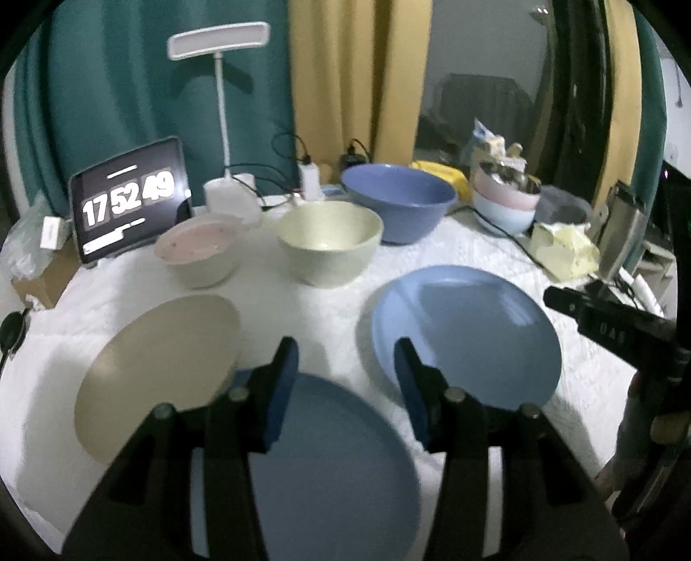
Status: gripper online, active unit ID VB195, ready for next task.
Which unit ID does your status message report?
The status message reports unit ID VB195.

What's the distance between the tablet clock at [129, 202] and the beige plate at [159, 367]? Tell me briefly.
12.8 in

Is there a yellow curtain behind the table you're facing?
Yes, a yellow curtain hangs behind the table.

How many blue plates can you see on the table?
Two blue plates.

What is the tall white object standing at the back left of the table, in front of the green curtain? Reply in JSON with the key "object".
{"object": "desk lamp"}

